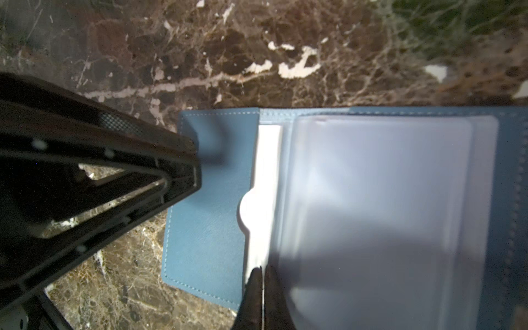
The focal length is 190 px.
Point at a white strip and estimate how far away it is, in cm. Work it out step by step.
Pixel: (266, 177)
Endpoints: (240, 201), (275, 206)
Span in the image = √((275 − 240)² + (206 − 201)²) = 35 px
Actual span ≈ 2.0 cm
Distance from the camera = focal length × actual span ÷ span in the image = 190 × 2.0 ÷ 35 = 10.9 cm
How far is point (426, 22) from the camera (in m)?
0.077
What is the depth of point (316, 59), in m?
0.093
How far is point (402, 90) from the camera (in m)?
0.080
